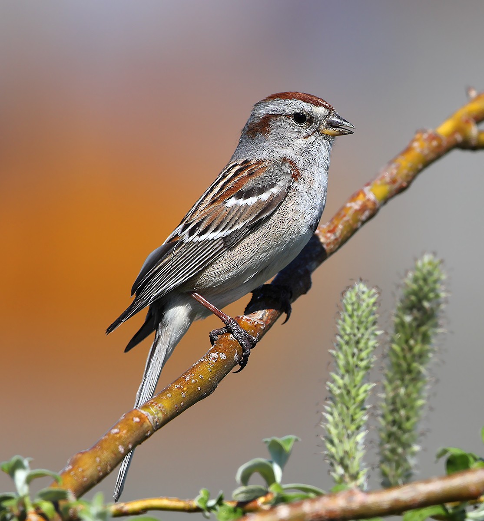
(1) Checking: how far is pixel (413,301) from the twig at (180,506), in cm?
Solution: Approx. 12.6 cm.
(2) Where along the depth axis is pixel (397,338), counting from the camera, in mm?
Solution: Approx. 348 mm.
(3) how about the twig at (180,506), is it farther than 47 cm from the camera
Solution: No.
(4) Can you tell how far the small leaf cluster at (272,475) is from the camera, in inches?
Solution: Approx. 11.0 in.
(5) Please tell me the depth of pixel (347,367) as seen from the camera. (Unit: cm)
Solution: Approx. 32.0 cm.
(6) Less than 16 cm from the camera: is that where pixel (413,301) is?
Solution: No.
